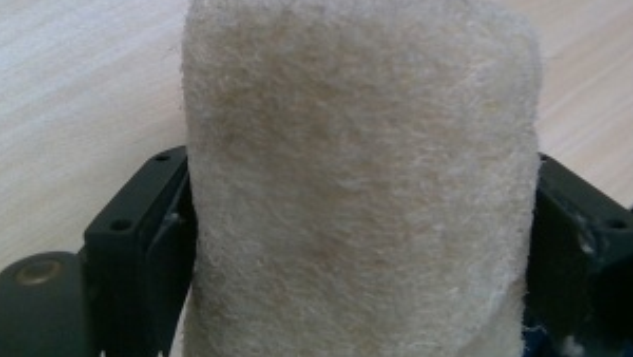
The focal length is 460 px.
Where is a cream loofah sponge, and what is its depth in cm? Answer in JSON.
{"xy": [361, 91], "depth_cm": 6.2}
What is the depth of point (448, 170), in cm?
6.6
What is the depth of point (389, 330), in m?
0.069
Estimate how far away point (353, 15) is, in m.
0.060
